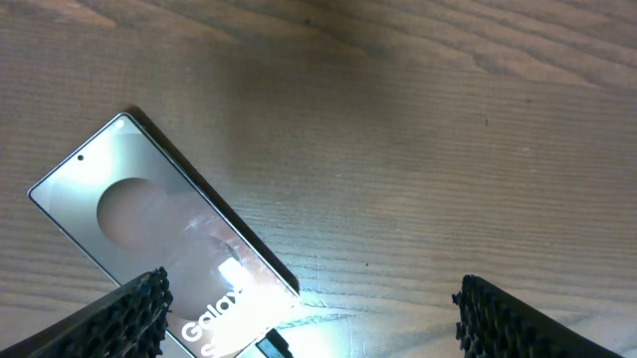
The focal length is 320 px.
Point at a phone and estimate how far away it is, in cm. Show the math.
Pixel: (126, 198)
Opposite edges: (79, 148), (256, 339)
Size in pixels = √((256 - 79)² + (339 - 148)²) = 260 px
True size ≈ 16.2 cm
Distance from the camera = focal length × true size / size in pixels = 320 × 16.2 / 260 = 19.9 cm
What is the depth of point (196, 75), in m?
0.21
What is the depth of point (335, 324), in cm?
22.9
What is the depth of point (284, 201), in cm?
21.9
